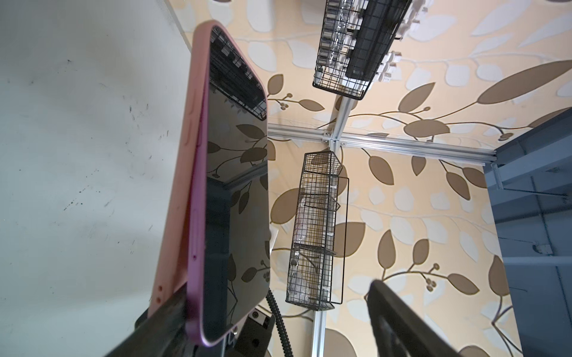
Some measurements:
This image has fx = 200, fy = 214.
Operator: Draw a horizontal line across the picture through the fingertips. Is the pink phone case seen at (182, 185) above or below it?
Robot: above
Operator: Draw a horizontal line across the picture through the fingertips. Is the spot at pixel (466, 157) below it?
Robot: no
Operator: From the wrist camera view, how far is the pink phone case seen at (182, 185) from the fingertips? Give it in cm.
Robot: 6.5
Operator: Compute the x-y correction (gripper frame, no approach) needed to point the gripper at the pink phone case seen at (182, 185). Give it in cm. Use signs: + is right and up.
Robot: -4.4, 4.7
